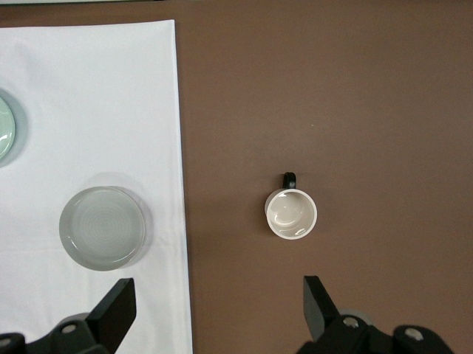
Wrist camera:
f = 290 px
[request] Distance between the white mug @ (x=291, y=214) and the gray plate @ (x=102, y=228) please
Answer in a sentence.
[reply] That's roughly 41.2 centimeters.
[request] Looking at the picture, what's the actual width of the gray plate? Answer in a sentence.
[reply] I'd estimate 18.6 centimeters.
